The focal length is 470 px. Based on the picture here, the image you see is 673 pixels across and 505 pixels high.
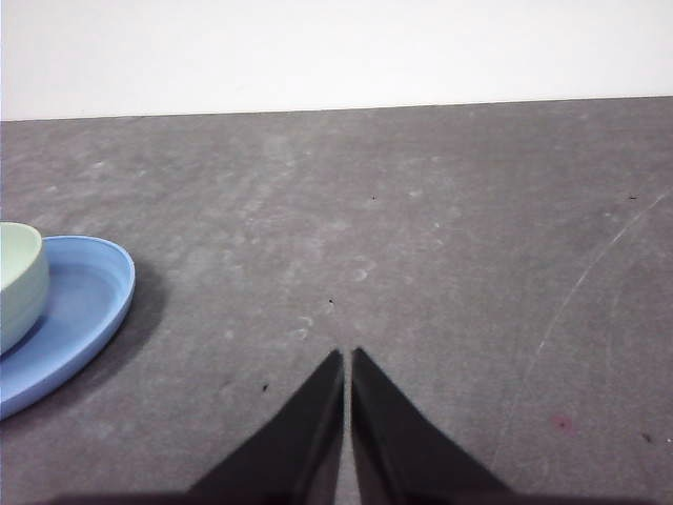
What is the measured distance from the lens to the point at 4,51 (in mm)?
762

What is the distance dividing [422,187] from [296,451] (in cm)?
42.0

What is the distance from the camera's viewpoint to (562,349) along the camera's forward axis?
0.28 meters

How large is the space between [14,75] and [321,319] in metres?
0.78

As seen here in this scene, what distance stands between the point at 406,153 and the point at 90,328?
0.37 meters

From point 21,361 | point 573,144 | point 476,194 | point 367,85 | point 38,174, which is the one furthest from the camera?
point 367,85

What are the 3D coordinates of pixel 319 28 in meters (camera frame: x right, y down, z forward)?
(-0.036, -0.309, 0.663)

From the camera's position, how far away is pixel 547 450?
0.743 feet

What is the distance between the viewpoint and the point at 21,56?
0.76m

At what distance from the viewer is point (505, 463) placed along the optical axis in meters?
0.22

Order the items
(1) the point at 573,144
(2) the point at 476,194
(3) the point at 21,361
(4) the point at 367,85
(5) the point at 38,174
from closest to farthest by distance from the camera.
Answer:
(3) the point at 21,361, (2) the point at 476,194, (1) the point at 573,144, (5) the point at 38,174, (4) the point at 367,85

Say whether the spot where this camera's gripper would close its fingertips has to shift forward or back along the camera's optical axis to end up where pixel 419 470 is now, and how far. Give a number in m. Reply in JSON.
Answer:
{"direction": "back", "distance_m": 0.052}

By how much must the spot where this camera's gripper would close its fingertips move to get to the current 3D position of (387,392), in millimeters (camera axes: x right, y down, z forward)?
(8, -1, -27)

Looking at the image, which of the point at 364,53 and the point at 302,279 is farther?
the point at 364,53

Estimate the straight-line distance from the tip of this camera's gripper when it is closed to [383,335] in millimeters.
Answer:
182

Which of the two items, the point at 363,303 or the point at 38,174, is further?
the point at 38,174

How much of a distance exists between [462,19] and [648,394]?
53.5 cm

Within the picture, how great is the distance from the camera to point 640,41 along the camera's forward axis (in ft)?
1.98

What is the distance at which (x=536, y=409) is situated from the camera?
0.810ft

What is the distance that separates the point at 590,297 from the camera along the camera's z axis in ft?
1.04

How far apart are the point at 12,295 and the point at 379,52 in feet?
1.80

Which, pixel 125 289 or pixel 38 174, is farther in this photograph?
pixel 38 174

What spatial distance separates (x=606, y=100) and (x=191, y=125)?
58.8 centimetres

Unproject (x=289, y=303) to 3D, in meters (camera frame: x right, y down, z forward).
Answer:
(-0.039, 0.037, 0.336)

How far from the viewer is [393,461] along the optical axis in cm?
7.4

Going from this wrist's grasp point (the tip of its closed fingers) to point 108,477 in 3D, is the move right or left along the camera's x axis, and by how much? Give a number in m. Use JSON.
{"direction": "left", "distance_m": 0.117}

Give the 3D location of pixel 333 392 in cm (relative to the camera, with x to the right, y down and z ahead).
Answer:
(-0.2, 2.9, 9.7)
